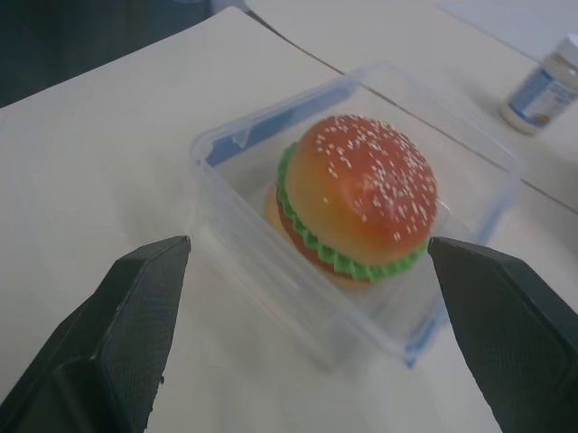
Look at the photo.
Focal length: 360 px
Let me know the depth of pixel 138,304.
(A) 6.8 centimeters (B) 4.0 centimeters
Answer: A
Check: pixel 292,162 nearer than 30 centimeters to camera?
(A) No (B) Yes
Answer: B
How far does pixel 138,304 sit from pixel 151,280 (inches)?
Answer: 0.3 inches
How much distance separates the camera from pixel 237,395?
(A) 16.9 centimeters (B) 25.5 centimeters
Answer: A
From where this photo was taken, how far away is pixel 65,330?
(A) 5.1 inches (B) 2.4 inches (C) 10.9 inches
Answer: B
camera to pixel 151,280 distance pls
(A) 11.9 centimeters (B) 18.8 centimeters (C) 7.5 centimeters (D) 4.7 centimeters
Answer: C
